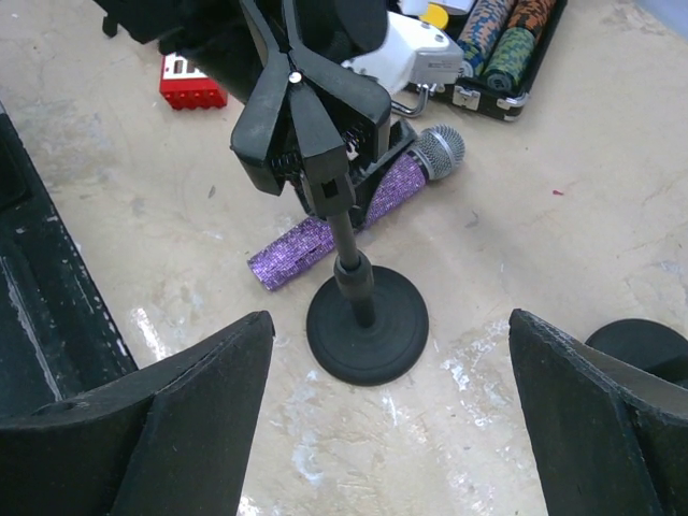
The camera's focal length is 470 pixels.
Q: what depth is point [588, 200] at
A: roughly 451 millimetres
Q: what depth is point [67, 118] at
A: roughly 568 millimetres
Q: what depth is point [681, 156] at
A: roughly 458 millimetres
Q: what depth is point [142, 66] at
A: roughly 590 millimetres
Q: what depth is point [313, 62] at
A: roughly 153 millimetres
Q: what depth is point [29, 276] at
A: roughly 483 millimetres
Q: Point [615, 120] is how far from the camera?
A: roughly 486 millimetres
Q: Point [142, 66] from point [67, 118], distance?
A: roughly 105 millimetres
